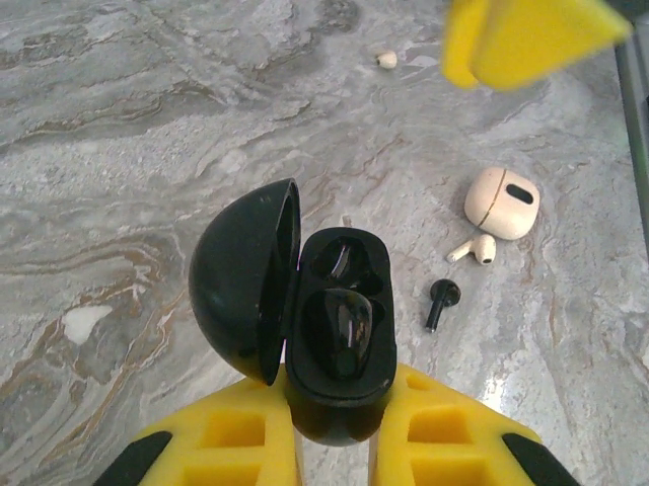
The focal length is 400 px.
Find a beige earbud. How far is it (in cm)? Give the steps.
Location: (477, 248)
Opposite edges: (454, 249), (495, 249)
Size in pixels = 495 − 454 = 41 px
Actual size ≈ 2.4 cm
Distance from the camera = focal length × actual size ÷ size in pixels = 400 × 2.4 ÷ 41 = 23.4 cm
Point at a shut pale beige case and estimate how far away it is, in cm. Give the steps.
Location: (502, 203)
Opposite edges: (470, 187), (535, 220)
Size in pixels = √((535 − 470)² + (220 − 187)²) = 73 px
Actual size ≈ 4.6 cm
Distance from the camera = focal length × actual size ÷ size in pixels = 400 × 4.6 ÷ 73 = 25.2 cm
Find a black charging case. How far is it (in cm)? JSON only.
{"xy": [341, 423], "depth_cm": 7.0}
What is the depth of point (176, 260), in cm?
21.9
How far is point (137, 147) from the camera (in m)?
0.266
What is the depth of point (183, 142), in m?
0.276
